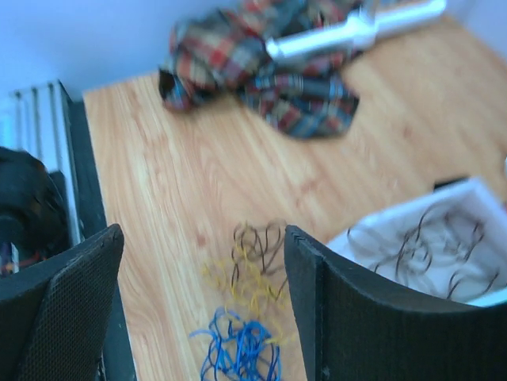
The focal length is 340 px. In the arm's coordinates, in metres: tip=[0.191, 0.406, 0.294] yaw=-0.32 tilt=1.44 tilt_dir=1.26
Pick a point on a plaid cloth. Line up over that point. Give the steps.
Plaid cloth: pixel (299, 95)
Where the gripper would land: (225, 340)
Offset right in the image: about 0.114 m
Offset up in the image: about 0.329 m
Image right, in the arm's axes = (cos(yaw), sin(yaw)) = (cos(-0.32), sin(-0.32)) = (0.949, -0.315)
Image up, in the arm's axes = (-sin(yaw), cos(yaw)) = (0.315, 0.949)
Move = offset right * image right + offset up * image up = 0.114 * (0.949, -0.315) + 0.329 * (0.315, 0.949) = (0.212, 0.276) m
New position = tip + move = (0.191, 0.406) + (0.212, 0.276) = (0.403, 0.682) m
Distance to move = sqrt(0.212^2 + 0.276^2) = 0.348 m
Lined up already (within 0.02 m)? 0.348 >= 0.02, so no
